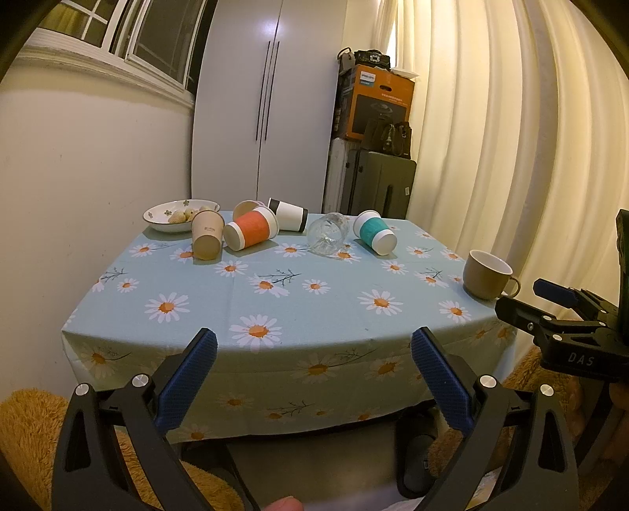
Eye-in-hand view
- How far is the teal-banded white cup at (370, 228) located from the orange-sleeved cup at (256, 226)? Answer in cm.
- around 23.4 centimeters
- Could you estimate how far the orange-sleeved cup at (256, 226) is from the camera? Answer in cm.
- around 44.0 centimeters
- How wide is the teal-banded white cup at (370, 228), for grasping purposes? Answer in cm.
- around 6.0 centimeters
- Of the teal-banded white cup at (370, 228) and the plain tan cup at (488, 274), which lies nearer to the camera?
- the plain tan cup
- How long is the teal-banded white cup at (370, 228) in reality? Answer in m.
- around 0.110 meters
